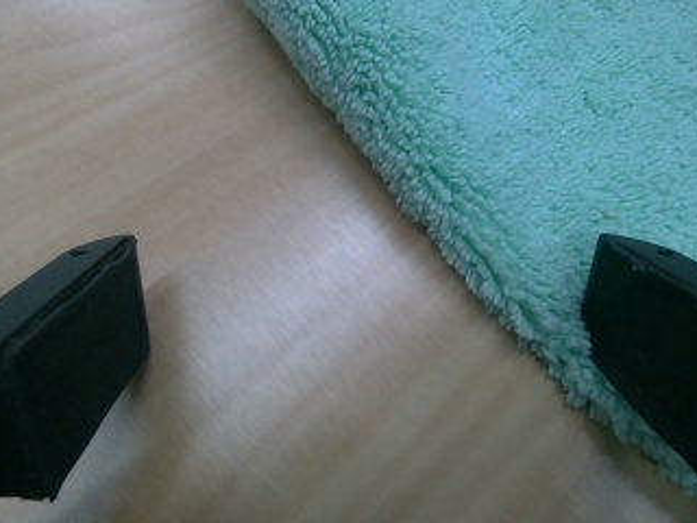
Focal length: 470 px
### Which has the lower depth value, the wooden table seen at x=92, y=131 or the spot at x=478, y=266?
spot at x=478, y=266

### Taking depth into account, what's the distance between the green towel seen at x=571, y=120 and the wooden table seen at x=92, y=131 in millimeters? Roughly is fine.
112

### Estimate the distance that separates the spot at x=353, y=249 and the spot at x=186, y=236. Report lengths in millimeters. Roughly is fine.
38

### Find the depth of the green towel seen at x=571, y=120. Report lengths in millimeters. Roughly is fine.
104

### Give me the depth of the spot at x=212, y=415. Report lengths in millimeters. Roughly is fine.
91

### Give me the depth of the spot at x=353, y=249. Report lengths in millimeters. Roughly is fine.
106

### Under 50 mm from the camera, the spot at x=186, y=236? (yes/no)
No

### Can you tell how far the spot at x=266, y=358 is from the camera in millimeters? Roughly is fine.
96

